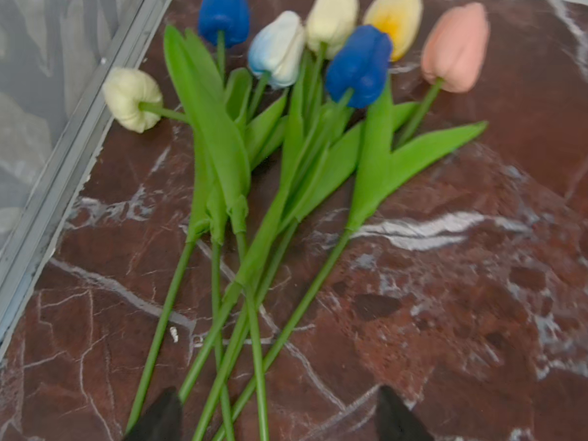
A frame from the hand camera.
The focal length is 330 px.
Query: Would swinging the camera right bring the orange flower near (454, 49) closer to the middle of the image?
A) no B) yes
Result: B
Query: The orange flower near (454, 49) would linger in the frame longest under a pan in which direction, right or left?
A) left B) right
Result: B
